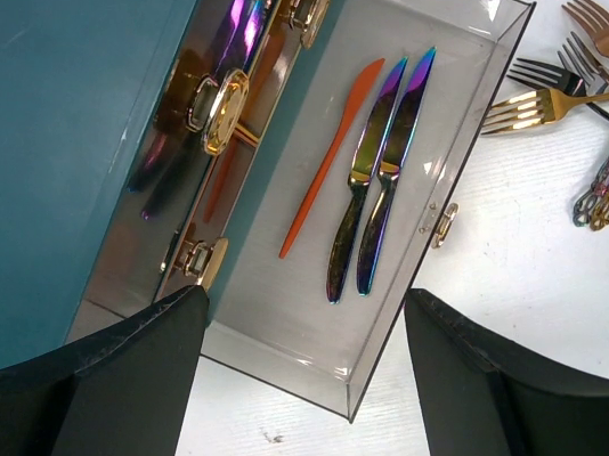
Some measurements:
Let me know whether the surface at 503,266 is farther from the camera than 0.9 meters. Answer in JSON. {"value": false}
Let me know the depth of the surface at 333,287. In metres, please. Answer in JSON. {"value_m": 0.387}
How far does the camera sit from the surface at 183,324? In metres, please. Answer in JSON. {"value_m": 0.127}
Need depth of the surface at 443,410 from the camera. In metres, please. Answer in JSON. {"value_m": 0.104}
